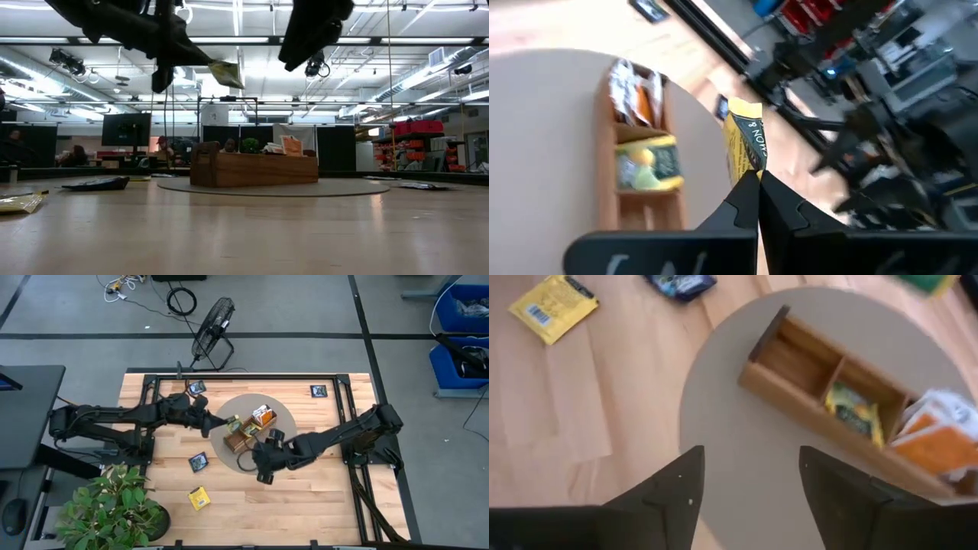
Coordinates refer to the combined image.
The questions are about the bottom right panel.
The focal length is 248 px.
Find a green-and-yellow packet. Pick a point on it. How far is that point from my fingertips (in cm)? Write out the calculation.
Where the fingertips would meet: pixel (756, 456), depth ~ 10.9 cm
Green-and-yellow packet: pixel (855, 411), depth ~ 24.7 cm
Ahead = object depth - fingertip depth = 24.7 - 10.9 = 13.8 cm
Right of the fingertips ~ 11.3 cm
Down from the fingertips ~ -2.2 cm
Total distance = sqrt(ahead**2 + right**2 + down**2) = sqrt(13.8**2 + 11.3**2 + (-2.2)**2) = 18.0 cm
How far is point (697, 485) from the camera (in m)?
0.088
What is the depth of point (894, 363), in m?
0.318
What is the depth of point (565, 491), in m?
0.235
